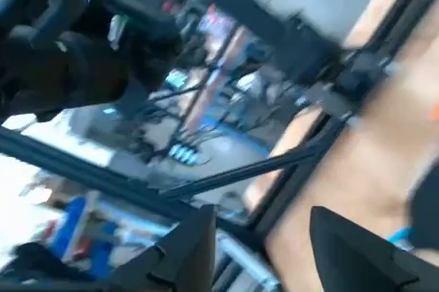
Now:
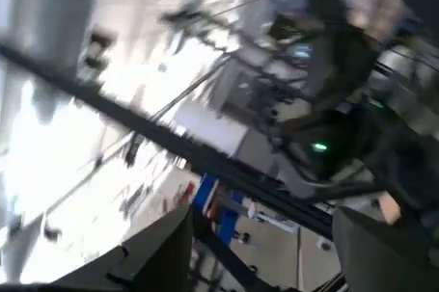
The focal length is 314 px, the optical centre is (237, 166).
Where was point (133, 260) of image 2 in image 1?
on the gripper
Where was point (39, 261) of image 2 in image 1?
out of view
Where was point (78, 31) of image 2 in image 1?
out of view
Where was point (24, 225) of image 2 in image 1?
out of view
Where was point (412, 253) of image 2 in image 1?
on the gripper
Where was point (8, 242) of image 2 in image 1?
out of view
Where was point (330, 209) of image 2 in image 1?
[200, 203]
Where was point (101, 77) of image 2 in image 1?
out of view
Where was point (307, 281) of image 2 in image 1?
out of view
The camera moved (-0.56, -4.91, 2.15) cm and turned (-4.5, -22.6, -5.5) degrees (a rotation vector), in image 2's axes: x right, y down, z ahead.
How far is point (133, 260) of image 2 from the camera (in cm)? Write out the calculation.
Same point in image 1: it moves with the camera, so can't triangulate
Estimated depth: about 6.6 cm
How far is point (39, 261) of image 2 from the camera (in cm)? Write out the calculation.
Same point in image 1: out of view, so can't triangulate
Estimated depth: about 435.3 cm
